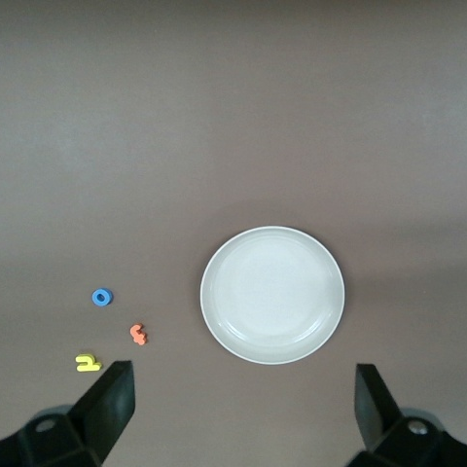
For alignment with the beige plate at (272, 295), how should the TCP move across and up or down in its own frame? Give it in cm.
right: 1.4 centimetres; down: 6.9 centimetres
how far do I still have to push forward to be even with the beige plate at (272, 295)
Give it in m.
about 0.369 metres
